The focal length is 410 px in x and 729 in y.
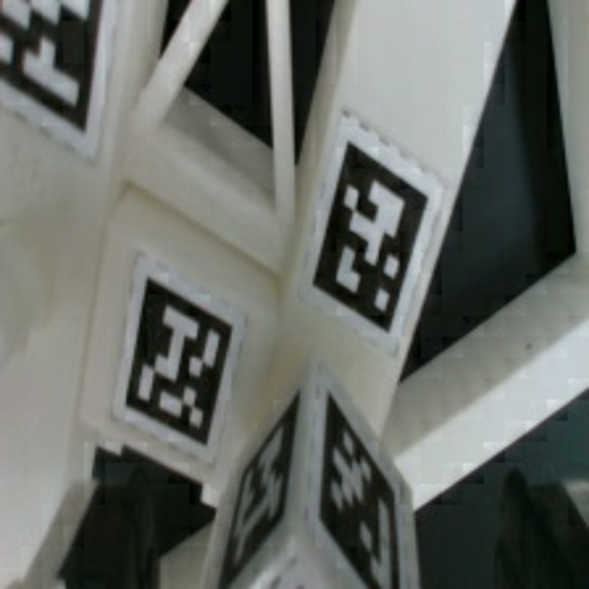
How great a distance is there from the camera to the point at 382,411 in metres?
0.106

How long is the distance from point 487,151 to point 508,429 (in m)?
0.072

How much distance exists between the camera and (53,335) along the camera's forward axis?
0.095m

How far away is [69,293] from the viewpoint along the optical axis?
0.307 ft

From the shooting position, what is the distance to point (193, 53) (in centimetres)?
9.4

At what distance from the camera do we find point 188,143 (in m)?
0.100

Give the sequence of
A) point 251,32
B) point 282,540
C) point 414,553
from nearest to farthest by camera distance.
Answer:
point 282,540
point 414,553
point 251,32

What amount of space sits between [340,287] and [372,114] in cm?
2.4

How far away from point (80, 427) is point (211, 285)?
4.0cm

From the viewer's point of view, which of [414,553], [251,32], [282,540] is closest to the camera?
[282,540]

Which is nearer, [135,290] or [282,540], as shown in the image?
[282,540]

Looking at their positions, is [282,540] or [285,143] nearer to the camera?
[282,540]

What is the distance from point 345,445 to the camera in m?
0.084

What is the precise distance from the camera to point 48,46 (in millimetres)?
83

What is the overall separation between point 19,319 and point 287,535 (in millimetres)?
60

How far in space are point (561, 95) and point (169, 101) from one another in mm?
174

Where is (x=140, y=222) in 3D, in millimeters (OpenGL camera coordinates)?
(-36, 9, -94)

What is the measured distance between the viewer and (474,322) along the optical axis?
0.689 ft

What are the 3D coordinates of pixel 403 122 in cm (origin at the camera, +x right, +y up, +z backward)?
(2.3, 2.1, -9.1)

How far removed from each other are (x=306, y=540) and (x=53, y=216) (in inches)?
2.63

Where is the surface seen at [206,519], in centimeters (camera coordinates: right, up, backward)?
(-5.0, -6.9, -22.4)

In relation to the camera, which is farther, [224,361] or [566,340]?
[566,340]

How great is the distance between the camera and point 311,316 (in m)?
0.100
